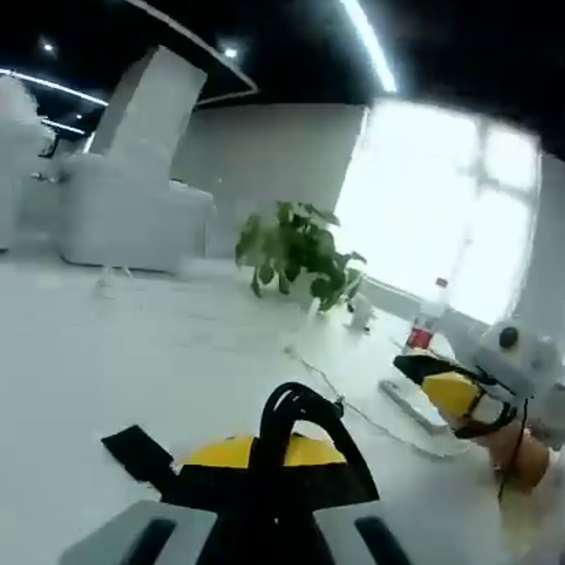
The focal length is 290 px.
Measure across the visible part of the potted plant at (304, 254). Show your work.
Actual span: about 35.7 cm
Edges: (239, 239), (347, 265)
Span in pixels = sqrt((347 - 239)^2 + (265 - 239)^2) = 111 px
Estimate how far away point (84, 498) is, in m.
0.111
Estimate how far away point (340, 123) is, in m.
2.583
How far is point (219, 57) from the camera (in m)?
2.217
